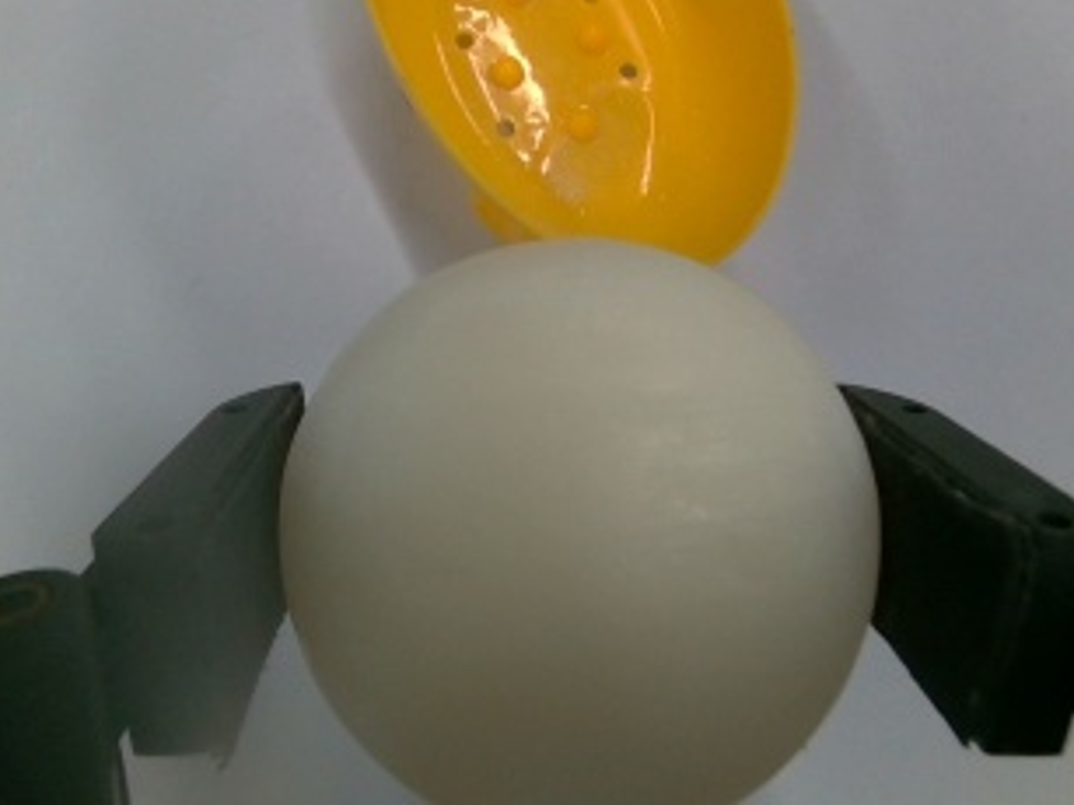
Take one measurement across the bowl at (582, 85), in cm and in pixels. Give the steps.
Physical size ≈ 7.2 cm
Edge pixels: (421, 113), (792, 113)
Size in the image = 792 - 421 = 371 px
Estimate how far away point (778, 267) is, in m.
0.192
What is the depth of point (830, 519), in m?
0.077
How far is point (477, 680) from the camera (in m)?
0.073
